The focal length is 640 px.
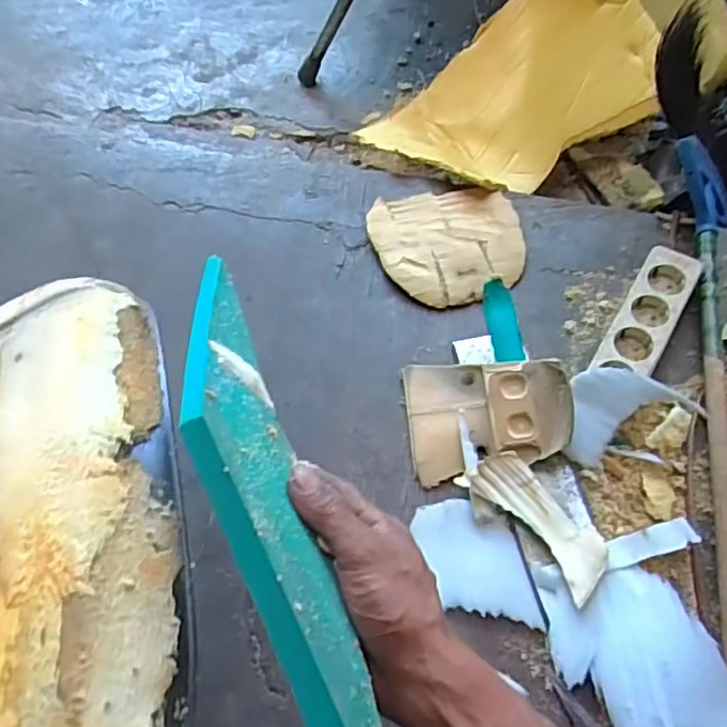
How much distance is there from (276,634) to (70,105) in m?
1.086

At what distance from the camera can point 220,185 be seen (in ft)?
2.689

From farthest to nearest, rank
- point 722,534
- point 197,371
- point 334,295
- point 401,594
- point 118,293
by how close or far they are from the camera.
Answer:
point 334,295 → point 722,534 → point 118,293 → point 197,371 → point 401,594

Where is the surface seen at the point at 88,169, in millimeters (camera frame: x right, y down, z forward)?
(-360, -254, 845)

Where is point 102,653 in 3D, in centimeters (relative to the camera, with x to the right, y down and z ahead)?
(-14.1, 15.6, 34.6)

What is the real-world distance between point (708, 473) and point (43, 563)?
0.558m

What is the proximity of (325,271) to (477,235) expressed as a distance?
0.180 metres

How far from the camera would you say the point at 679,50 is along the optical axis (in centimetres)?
66.6

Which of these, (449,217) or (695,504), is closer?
(695,504)

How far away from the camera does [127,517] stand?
39.1 centimetres

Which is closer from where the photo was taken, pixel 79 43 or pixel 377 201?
pixel 377 201

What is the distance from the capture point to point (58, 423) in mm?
406

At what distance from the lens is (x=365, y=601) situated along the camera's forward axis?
0.339m

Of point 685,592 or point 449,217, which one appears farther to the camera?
point 449,217

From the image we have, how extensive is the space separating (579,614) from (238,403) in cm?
35.6

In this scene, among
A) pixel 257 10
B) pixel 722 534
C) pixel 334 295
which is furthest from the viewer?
pixel 257 10

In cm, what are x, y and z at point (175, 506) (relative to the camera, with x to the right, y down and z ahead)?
(-12.1, 9.2, 41.4)

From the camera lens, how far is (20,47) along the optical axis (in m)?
1.189

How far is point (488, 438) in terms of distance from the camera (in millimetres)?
626

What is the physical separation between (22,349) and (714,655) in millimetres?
565

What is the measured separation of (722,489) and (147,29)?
119.6 cm

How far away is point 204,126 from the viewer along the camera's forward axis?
42.11 inches

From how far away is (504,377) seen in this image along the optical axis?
0.633m
